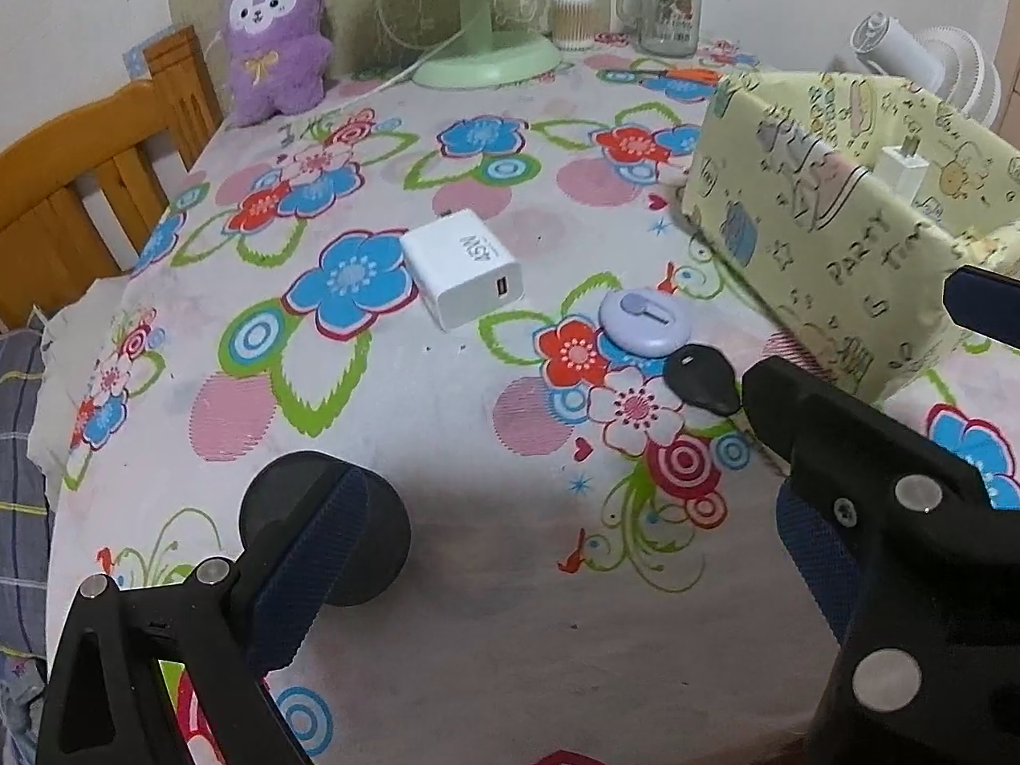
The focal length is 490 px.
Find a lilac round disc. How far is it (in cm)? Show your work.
Pixel: (644, 319)
Edge pixels: (599, 306), (689, 340)
Size in the image = sqrt((689 - 599)^2 + (340 - 306)^2) = 96 px
True size ≈ 4.5 cm
Depth = focal length * true size / size in the image = 490 * 4.5 / 96 = 23.0 cm
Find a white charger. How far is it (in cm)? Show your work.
Pixel: (463, 266)
Edge pixels: (418, 287), (504, 246)
Size in the image = sqrt((504 - 418)^2 + (287 - 246)^2) = 95 px
True size ≈ 4.7 cm
Depth = focal length * true size / size in the image = 490 * 4.7 / 95 = 24.2 cm
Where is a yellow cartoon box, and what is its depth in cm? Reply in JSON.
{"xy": [845, 239], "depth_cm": 17.1}
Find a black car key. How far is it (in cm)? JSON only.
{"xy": [704, 381], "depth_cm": 20.8}
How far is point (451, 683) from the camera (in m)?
0.131
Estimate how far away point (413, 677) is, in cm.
13.2
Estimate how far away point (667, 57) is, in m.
0.528
